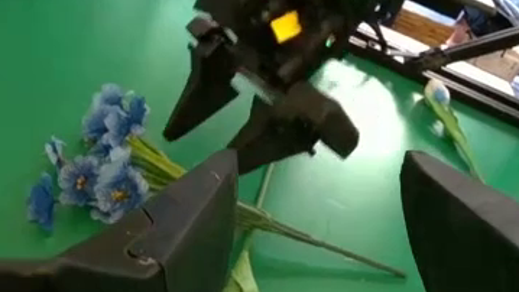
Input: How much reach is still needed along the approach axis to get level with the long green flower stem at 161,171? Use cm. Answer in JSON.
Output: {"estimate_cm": 19.9}
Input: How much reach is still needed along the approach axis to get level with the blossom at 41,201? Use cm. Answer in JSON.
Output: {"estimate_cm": 16.8}
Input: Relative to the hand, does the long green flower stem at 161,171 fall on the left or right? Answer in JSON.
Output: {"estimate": "left"}
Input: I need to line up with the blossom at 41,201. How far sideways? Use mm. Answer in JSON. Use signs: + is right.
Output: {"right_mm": -160}
